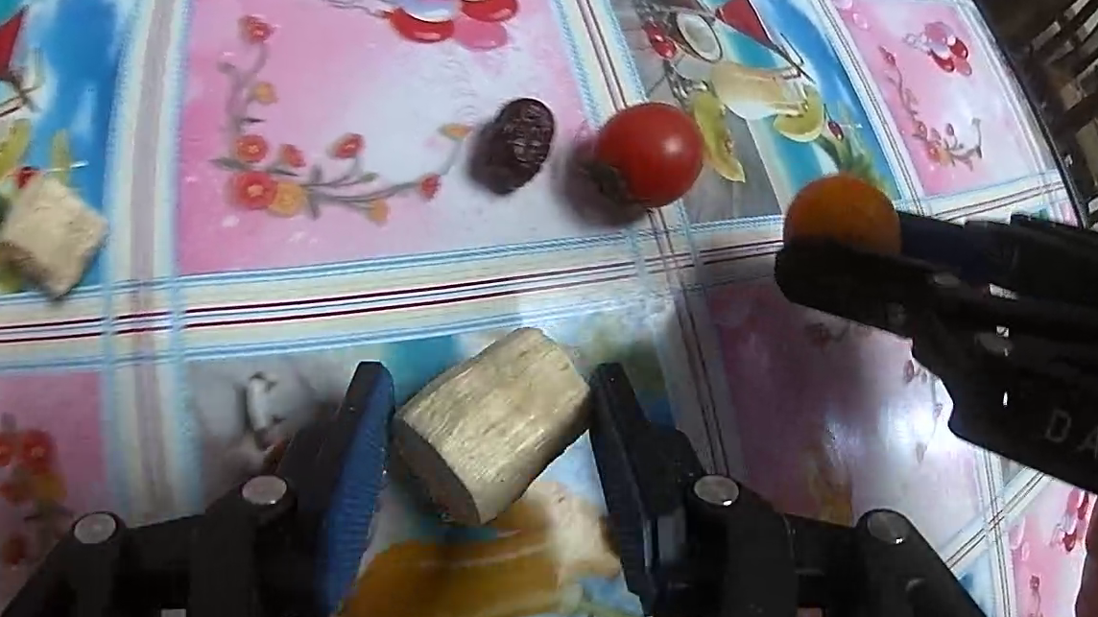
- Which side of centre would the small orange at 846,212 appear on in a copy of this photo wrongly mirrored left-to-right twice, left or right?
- right
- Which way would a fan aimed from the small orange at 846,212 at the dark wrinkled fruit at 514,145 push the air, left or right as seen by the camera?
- left
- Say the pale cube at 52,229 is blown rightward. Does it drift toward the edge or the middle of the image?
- the middle
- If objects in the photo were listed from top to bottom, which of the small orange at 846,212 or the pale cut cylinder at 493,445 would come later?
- the pale cut cylinder
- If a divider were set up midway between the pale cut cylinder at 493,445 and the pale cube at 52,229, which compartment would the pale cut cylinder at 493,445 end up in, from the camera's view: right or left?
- right
